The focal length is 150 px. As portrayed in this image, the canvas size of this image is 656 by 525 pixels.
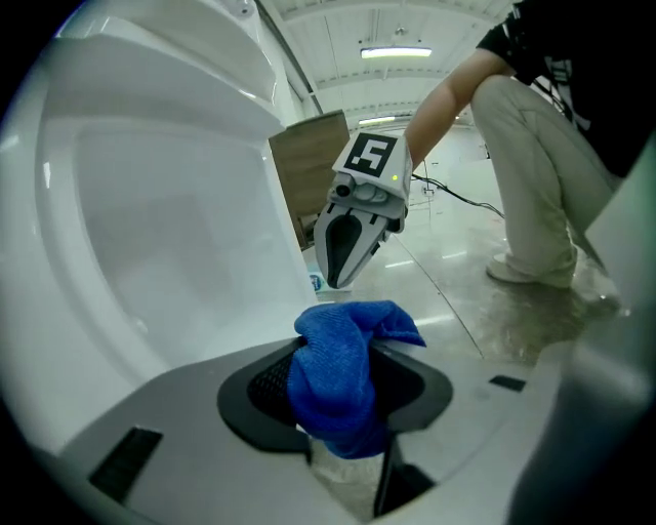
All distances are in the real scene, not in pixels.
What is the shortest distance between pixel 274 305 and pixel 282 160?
91.9 centimetres

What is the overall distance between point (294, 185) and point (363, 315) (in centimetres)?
96.5

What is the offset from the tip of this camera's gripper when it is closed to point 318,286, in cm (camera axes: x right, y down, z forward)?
(-4.0, 1.9, 33.6)

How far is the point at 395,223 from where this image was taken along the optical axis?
20.2cm

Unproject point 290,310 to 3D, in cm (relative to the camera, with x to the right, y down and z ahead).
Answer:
(-7.6, 9.5, 29.1)

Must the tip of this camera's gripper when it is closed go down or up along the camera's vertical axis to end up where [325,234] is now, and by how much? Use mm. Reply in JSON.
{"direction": "up", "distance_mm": 90}

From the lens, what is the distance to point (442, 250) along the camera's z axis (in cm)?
53.1

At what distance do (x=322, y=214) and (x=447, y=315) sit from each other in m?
0.317

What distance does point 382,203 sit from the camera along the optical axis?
17.5 cm

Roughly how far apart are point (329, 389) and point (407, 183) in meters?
0.207

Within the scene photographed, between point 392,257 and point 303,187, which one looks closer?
point 392,257

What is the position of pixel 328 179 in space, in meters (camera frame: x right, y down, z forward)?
(-0.005, -0.475, 0.837)

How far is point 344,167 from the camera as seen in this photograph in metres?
0.174

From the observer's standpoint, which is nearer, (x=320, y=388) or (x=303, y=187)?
(x=320, y=388)

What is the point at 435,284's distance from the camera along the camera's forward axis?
0.370 meters

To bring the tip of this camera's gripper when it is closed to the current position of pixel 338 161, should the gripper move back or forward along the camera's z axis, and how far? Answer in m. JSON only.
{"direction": "forward", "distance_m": 0.068}

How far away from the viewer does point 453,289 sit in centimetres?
32.6

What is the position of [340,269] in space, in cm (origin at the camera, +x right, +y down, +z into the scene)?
(1.4, 0.9, 18.5)

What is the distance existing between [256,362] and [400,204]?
0.644 feet

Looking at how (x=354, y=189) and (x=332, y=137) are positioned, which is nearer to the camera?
(x=354, y=189)

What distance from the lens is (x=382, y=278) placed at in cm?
46.6

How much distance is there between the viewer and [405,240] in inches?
28.63

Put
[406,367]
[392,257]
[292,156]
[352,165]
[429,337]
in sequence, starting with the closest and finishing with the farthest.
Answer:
[406,367], [352,165], [429,337], [392,257], [292,156]

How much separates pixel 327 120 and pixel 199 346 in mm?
1119

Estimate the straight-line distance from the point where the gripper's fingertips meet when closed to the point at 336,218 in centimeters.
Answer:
14.3

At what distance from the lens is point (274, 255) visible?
0.914 ft

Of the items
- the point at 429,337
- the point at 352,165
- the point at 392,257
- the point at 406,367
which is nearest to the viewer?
the point at 406,367
